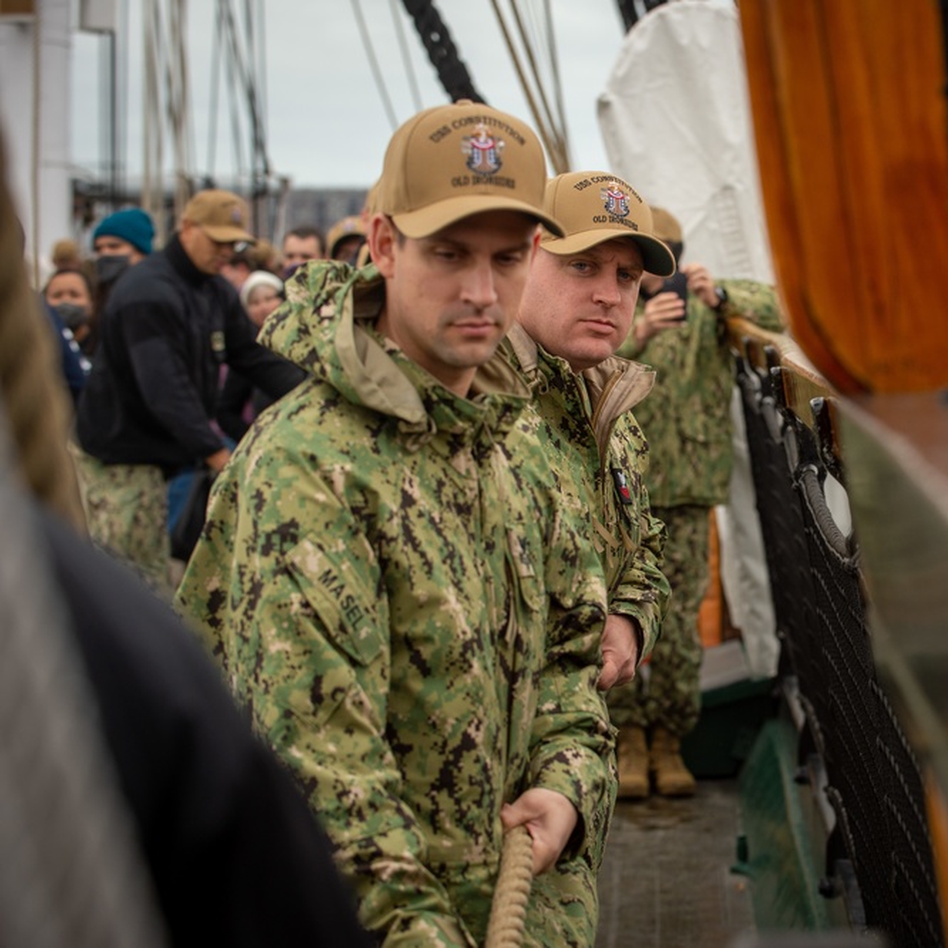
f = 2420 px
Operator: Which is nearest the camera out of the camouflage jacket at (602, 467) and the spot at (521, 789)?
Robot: The spot at (521, 789)
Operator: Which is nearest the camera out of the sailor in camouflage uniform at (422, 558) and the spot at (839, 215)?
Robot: The spot at (839, 215)
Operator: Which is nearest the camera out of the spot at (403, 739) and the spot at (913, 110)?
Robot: The spot at (913, 110)
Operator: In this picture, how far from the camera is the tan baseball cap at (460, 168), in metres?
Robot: 3.20 m
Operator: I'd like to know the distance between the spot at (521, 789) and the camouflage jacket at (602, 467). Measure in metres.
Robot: 0.81 m
